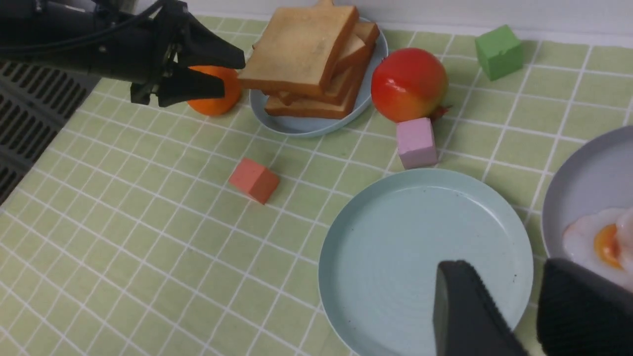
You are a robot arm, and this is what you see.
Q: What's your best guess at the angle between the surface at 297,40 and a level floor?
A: approx. 1 degree
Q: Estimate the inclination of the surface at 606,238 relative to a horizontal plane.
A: approx. 11 degrees
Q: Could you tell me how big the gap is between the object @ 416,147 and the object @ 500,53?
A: approx. 83 mm
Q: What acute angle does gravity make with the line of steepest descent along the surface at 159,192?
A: approx. 90 degrees
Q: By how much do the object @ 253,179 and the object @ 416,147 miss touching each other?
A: approx. 146 mm
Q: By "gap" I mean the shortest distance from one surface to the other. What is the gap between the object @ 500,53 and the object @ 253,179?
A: approx. 248 mm
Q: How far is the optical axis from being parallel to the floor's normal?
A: approx. 39 degrees
